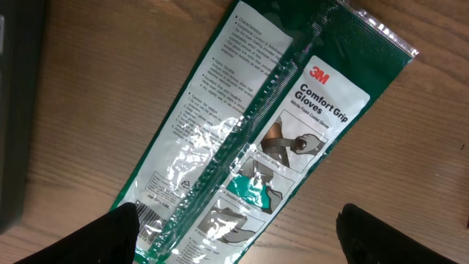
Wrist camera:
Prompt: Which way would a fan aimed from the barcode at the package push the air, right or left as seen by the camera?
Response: Right.

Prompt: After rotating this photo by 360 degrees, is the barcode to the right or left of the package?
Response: Left.

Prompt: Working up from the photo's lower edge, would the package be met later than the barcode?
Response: Yes.

